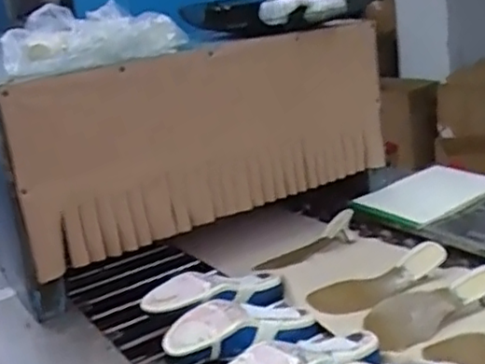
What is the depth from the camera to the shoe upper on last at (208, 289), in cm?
105.1
